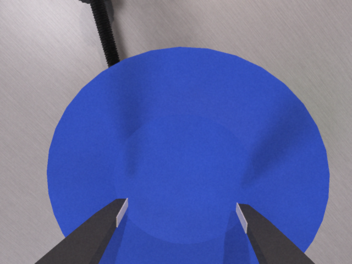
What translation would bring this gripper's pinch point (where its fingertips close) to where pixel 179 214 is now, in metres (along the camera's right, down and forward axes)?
(-0.001, 0.011, 0.010)

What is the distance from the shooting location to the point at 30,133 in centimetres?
14.1

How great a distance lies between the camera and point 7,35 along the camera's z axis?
12.8 centimetres

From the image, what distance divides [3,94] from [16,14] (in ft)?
0.17

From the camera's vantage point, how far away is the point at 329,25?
0.12 metres

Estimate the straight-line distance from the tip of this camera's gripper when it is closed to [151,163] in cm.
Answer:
3.3

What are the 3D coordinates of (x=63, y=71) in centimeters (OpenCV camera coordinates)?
(-7.1, -3.8, 13.0)

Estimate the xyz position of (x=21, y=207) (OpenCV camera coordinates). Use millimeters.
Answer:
(-117, 57, 155)

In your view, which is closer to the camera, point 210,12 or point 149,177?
point 210,12

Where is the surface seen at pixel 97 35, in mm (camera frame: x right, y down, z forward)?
(-47, -58, 124)

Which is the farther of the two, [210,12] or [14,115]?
[14,115]

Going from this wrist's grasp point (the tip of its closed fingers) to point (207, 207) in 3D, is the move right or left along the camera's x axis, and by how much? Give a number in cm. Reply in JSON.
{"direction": "right", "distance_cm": 1.8}

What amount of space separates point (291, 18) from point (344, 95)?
0.06 meters

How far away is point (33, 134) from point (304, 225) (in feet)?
0.60

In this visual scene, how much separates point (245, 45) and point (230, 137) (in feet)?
0.18

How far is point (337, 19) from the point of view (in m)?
0.11

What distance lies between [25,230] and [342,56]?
0.810 ft

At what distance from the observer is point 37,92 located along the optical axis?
135 millimetres

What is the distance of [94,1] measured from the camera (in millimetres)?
108

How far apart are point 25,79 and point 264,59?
15.0cm

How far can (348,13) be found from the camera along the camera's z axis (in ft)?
0.37

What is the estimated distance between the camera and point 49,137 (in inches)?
5.55

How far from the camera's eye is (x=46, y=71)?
131 mm
